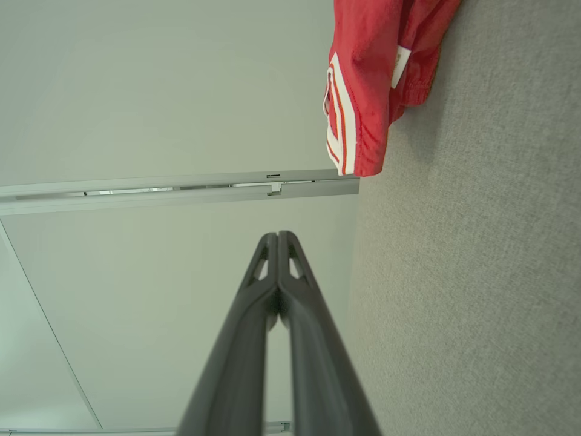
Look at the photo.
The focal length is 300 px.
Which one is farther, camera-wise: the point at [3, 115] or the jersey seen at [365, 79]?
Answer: the point at [3, 115]
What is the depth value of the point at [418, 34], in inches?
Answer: 7.6 inches
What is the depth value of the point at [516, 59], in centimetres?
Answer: 13.5 centimetres
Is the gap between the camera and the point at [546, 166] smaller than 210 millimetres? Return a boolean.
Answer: true
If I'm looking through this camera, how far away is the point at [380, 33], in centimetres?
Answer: 18.7 centimetres
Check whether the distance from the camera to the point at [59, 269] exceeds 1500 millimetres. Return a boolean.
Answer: false
